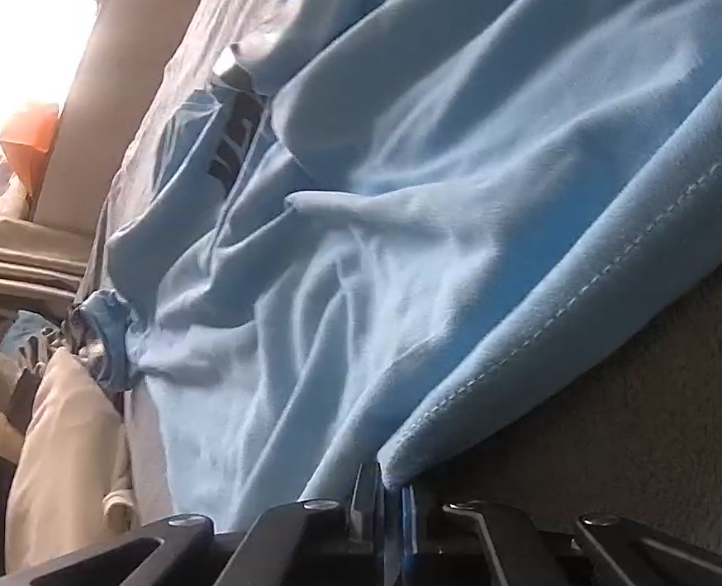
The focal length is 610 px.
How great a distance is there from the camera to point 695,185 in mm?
101

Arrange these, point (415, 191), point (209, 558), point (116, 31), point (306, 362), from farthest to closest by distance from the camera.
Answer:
1. point (116, 31)
2. point (306, 362)
3. point (415, 191)
4. point (209, 558)

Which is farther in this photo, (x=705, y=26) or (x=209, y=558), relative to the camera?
(x=705, y=26)

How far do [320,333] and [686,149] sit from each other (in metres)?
0.139

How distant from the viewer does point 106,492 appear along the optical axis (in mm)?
431

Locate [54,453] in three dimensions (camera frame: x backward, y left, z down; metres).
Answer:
(-0.448, 0.251, 0.126)

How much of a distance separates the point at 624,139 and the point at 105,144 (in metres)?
1.568

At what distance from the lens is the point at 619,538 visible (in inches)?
2.97

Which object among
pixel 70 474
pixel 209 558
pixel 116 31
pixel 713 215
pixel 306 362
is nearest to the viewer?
pixel 209 558

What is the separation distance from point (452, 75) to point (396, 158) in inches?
1.32

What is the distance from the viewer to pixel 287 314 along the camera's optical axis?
0.801 ft

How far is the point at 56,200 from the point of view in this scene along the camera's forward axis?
5.083 ft

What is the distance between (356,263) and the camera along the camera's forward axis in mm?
206

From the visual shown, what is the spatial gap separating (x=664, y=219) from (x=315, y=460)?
0.463ft

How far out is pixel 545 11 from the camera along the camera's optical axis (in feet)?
0.495

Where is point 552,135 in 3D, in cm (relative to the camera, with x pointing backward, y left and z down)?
(-14.0, -4.5, -3.8)

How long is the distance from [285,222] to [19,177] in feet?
5.318

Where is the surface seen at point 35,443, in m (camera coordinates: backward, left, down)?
(-0.470, 0.283, 0.125)

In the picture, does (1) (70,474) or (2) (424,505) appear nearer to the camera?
(2) (424,505)

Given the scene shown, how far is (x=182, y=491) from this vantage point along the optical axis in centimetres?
29.6

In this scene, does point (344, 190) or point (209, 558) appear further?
point (344, 190)

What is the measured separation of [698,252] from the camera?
0.105 metres

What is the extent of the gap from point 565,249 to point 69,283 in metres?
1.533
